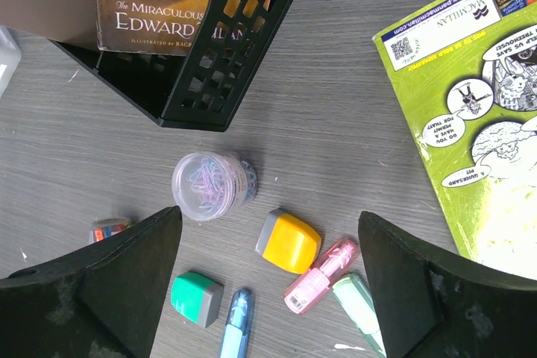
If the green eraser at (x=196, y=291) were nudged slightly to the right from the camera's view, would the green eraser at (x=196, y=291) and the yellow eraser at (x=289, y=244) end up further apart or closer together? closer together
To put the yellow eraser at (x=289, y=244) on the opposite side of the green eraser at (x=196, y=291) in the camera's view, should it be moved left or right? left
